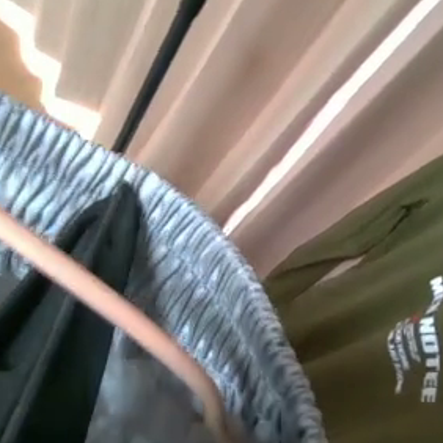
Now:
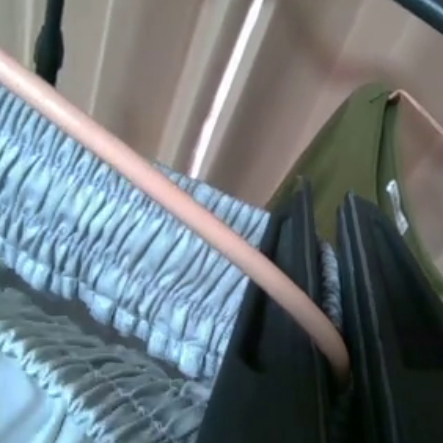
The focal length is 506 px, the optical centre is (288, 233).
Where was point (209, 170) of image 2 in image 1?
[325, 139]
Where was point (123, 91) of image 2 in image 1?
[260, 29]
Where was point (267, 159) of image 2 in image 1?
[394, 147]
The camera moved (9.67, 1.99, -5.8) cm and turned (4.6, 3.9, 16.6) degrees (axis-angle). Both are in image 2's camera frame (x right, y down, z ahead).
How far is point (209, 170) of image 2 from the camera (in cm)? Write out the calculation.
Same point in image 1: (325, 139)
Lens distortion: small
Corrected for the turn = (325, 139) rotated by (-4.6, -3.9, -16.6) degrees = (269, 178)
Shift in x = 269 - 209 = 60 px
Pixels from centre = 269 - 288 = -19 px
Depth = (focal length · move right - pixels from centre · move ahead) / shift = (506 · 9.67 - (-19) · (-5.8)) / 60 = (4893.02 - 110.2) / 60 = 4782.82 / 60 = 79.7 cm
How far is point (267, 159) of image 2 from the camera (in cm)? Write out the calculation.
Same point in image 1: (394, 147)
Lens distortion: small
Corrected for the turn = (394, 147) rotated by (-4.6, -3.9, -16.6) degrees = (335, 167)
Shift in x = 335 - 267 = 68 px
Pixels from centre = 335 - 288 = 47 px
Depth = (focal length · move right - pixels from centre · move ahead) / shift = (506 · 9.67 - 47 · (-5.8)) / 68 = (4893.02 - (-272.6)) / 68 = 5165.62 / 68 = 76.0 cm
